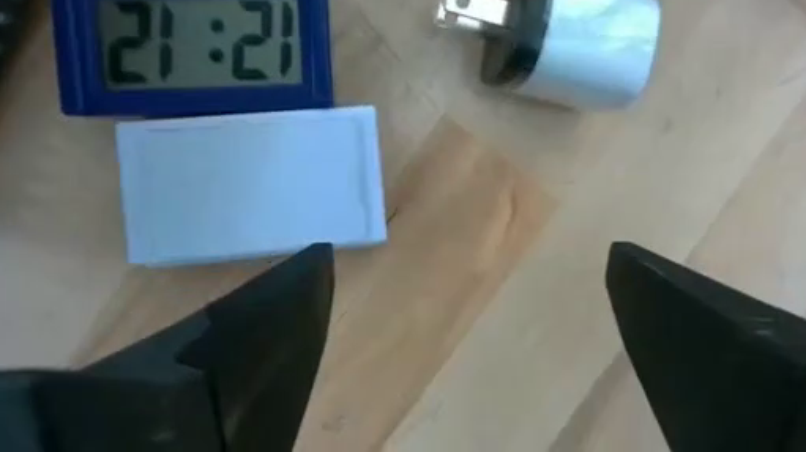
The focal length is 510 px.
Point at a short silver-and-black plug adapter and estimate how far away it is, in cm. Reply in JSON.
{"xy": [565, 30], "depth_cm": 11.5}
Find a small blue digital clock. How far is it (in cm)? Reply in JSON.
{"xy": [190, 37], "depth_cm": 11.7}
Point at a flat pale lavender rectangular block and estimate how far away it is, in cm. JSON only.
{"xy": [253, 185], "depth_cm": 12.0}
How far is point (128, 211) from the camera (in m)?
0.117
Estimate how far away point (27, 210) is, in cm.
12.9
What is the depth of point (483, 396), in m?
0.150
